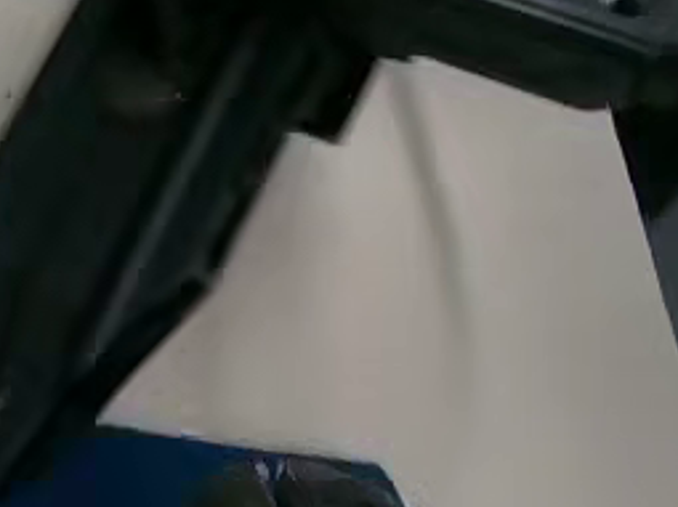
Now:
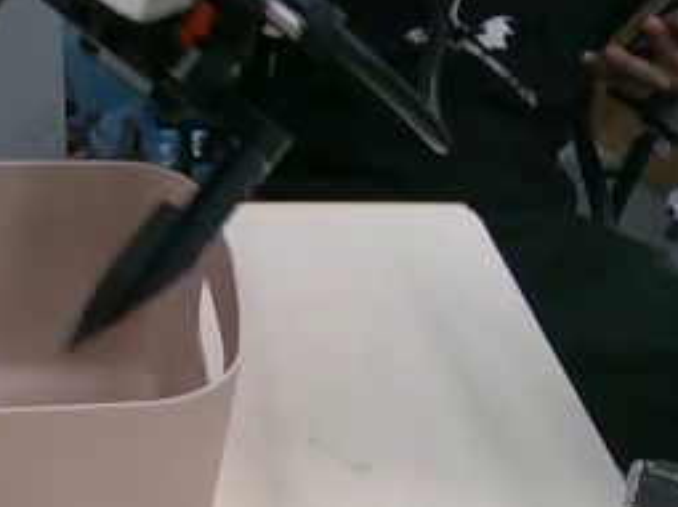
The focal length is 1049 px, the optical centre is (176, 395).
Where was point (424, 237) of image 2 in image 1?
out of view
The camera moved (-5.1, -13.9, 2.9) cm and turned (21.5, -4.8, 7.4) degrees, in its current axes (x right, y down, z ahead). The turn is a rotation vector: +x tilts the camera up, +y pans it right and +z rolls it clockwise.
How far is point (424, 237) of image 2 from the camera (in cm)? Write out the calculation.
Same point in image 1: out of view, so can't triangulate
Depth ≈ 56.2 cm
